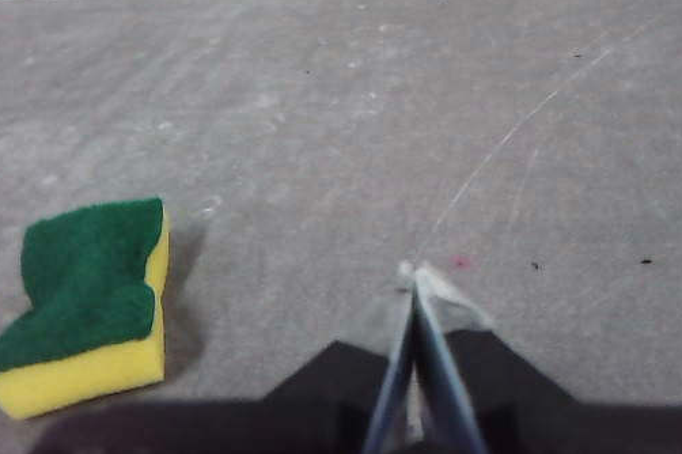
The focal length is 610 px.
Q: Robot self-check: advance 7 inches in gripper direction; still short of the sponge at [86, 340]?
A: No
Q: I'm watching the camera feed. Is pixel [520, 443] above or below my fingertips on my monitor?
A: Below
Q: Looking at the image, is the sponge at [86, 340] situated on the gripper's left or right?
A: Left
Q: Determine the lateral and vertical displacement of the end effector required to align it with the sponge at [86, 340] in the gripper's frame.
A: Left: 5.2 inches, down: 3.2 inches
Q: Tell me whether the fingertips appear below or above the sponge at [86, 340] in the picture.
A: Above
